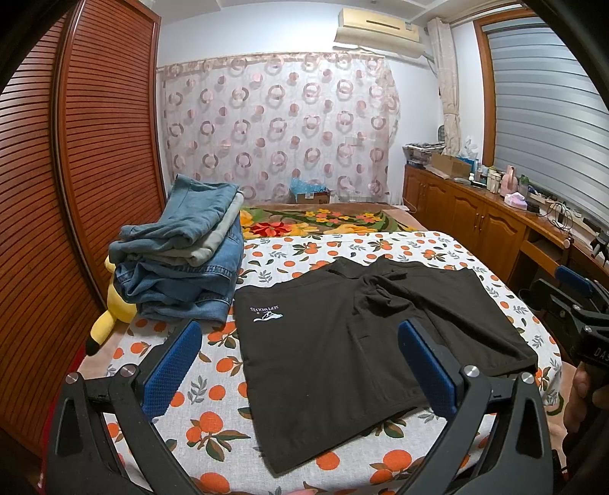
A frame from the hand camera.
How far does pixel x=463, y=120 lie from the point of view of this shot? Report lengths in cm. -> 148.4
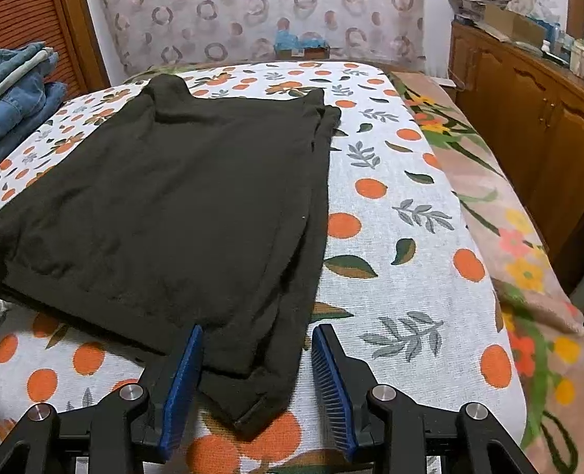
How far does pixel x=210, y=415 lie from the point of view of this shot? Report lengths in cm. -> 11.3
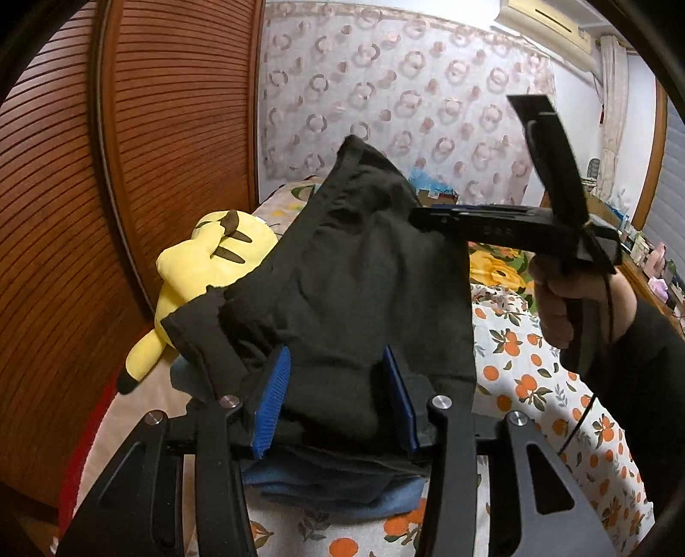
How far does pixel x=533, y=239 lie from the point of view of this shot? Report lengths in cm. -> 13.4
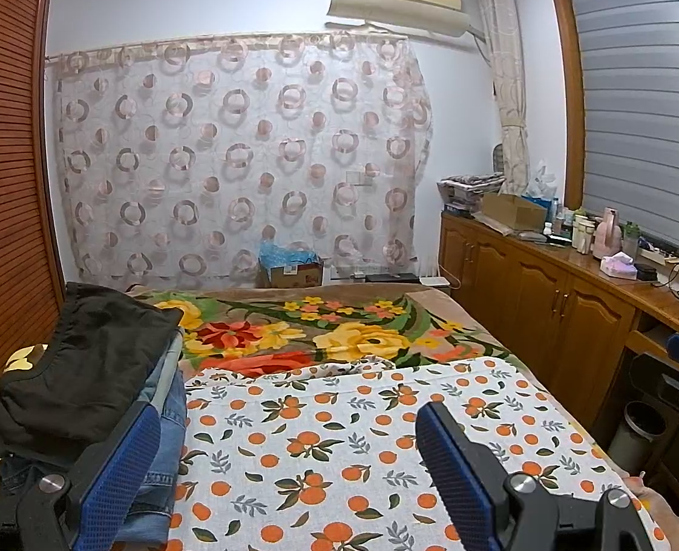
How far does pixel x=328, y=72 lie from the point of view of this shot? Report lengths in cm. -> 194.3
